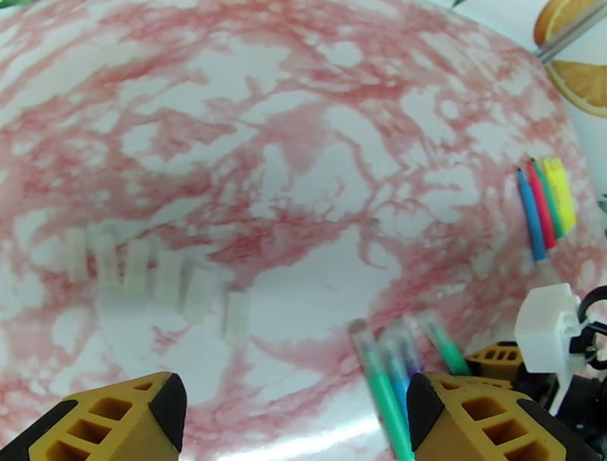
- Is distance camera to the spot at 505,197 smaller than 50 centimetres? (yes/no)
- Yes
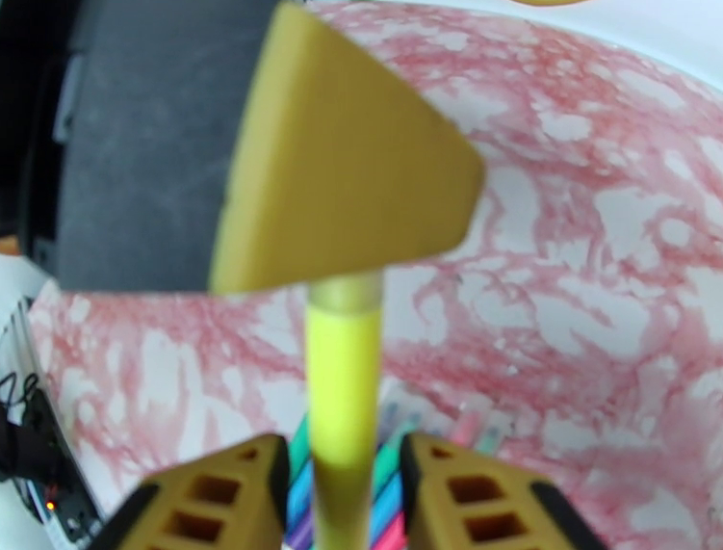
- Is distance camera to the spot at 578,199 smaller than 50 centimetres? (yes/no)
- Yes
